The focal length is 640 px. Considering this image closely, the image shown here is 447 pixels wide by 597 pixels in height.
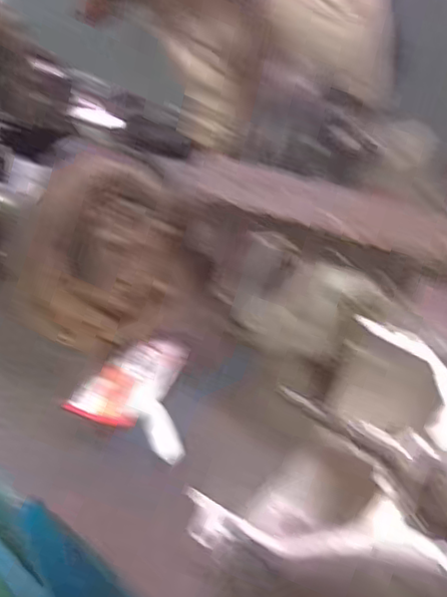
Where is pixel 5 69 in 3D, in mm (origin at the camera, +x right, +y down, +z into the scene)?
(-468, -481, 1455)

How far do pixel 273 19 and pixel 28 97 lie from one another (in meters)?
0.592

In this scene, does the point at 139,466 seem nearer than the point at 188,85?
Yes

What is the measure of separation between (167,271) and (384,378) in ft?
1.194

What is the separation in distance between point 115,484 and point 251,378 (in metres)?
0.217

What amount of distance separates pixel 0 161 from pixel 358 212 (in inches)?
35.55

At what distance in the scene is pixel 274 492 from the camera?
2.071 ft

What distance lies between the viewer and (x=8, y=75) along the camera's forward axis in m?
1.464

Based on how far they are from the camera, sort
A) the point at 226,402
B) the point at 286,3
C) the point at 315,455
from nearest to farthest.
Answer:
the point at 315,455, the point at 226,402, the point at 286,3

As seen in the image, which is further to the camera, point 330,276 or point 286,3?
point 286,3

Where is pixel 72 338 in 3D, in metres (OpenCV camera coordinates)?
(-0.205, 0.056, 0.867)

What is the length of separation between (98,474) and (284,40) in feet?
2.777

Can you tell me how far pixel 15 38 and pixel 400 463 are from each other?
4.195ft

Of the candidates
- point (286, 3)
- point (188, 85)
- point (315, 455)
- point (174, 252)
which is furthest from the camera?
point (188, 85)

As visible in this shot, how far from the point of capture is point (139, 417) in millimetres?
746

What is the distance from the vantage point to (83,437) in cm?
74.6

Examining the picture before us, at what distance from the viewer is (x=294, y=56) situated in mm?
1214

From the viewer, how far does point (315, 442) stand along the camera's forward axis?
26.99 inches

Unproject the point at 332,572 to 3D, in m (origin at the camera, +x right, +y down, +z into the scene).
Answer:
(0.081, 0.202, 0.446)

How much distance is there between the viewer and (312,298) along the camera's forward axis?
80.3 cm

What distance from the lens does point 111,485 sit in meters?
0.708

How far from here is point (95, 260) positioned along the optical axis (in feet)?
2.671

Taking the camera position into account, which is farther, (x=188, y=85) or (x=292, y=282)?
(x=188, y=85)
